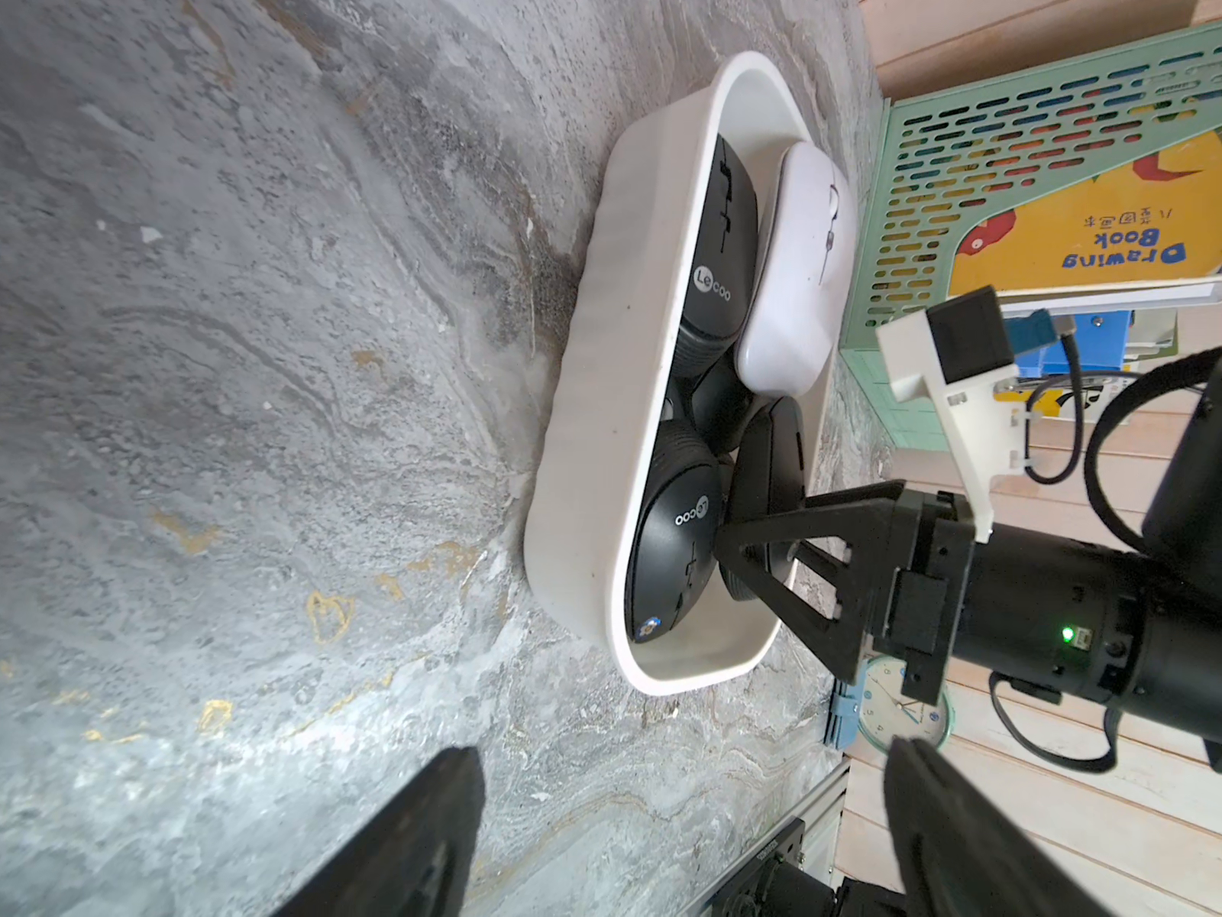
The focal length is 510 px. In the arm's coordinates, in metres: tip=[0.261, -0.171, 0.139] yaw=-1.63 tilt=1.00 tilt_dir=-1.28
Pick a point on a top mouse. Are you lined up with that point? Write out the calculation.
Top mouse: at (724, 259)
Going straight down, the gripper lands at: (360, 598)
Offset right in the image ≈ 0.119 m
Offset up in the image ≈ 0.108 m
Image right, in the arm's axes = (cos(yaw), sin(yaw)) = (cos(-1.63), sin(-1.63)) = (-0.059, -0.998)
Image up, in the arm's axes = (-sin(yaw), cos(yaw)) = (0.998, -0.059)
Move = offset right * image right + offset up * image up = 0.119 * (-0.059, -0.998) + 0.108 * (0.998, -0.059) = (0.101, -0.125) m
Target = tip + move = (0.261, -0.171) + (0.101, -0.125) = (0.362, -0.296) m
Length of the move = sqrt(0.101^2 + (-0.125)^2) = 0.161 m
Lined up (within 0.02 m)? 0.161 >= 0.02, so no
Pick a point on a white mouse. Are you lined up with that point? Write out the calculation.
White mouse: at (806, 262)
Going straight down, the gripper lands at: (360, 598)
Offset right in the image ≈ 0.176 m
Offset up in the image ≈ 0.115 m
Image right, in the arm's axes = (cos(yaw), sin(yaw)) = (cos(-1.63), sin(-1.63)) = (-0.059, -0.998)
Image up, in the arm's axes = (-sin(yaw), cos(yaw)) = (0.998, -0.059)
Move = offset right * image right + offset up * image up = 0.176 * (-0.059, -0.998) + 0.115 * (0.998, -0.059) = (0.104, -0.182) m
Target = tip + move = (0.261, -0.171) + (0.104, -0.182) = (0.365, -0.353) m
Length of the move = sqrt(0.104^2 + (-0.182)^2) = 0.210 m
Lined up (within 0.02 m)? 0.210 >= 0.02, so no
